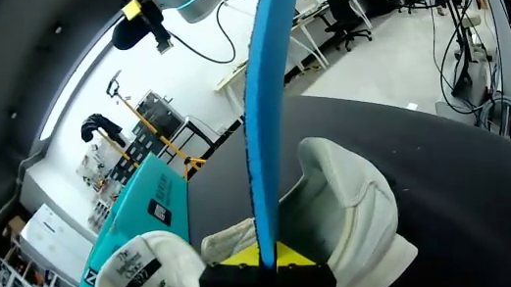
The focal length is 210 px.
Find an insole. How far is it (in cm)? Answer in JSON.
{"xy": [271, 87], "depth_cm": 7.4}
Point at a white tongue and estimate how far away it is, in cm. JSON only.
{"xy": [148, 278], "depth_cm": 10.8}
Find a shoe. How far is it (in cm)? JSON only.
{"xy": [354, 225], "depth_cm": 10.0}
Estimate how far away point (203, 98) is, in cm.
275.7
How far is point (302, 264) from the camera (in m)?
0.082
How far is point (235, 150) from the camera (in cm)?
53.0
